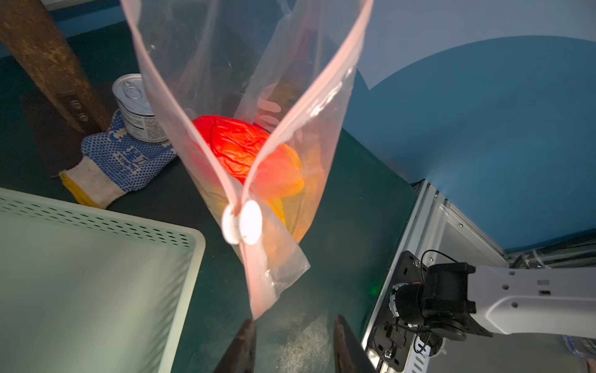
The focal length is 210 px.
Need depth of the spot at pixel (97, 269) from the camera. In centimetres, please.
The depth is 26.7 cm.
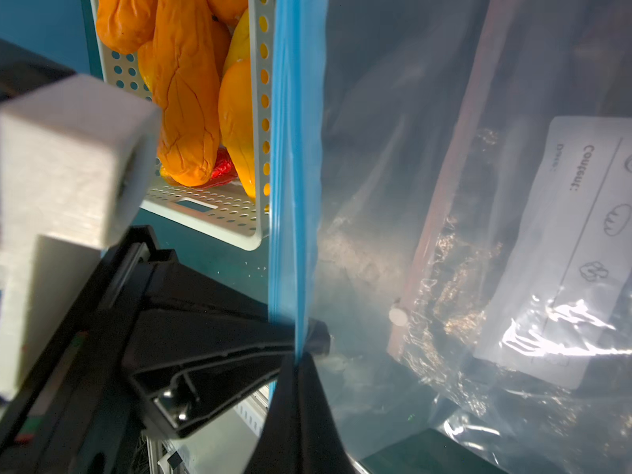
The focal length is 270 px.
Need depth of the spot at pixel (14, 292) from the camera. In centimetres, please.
The depth is 5.9 cm.
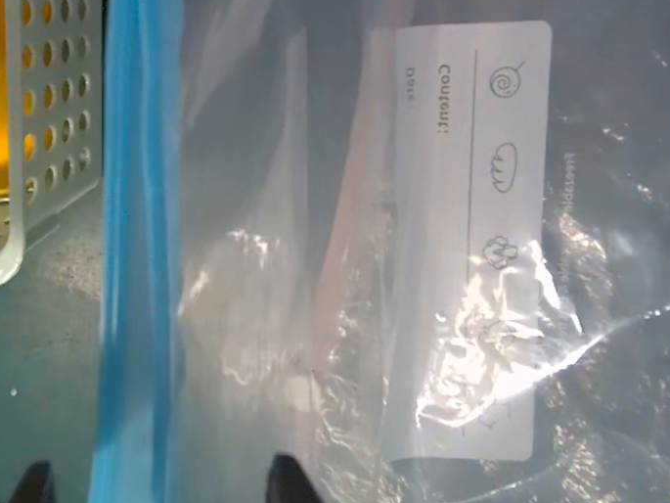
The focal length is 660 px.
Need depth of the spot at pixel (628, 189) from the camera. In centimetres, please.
The depth is 25.7 cm.
